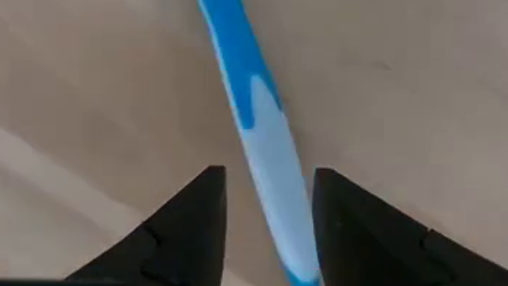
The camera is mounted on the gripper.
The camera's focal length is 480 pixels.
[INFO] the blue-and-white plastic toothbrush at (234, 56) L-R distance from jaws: 0.8 cm left
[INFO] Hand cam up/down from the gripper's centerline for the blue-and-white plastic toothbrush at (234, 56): Up
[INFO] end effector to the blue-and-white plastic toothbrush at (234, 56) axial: 1.4 cm
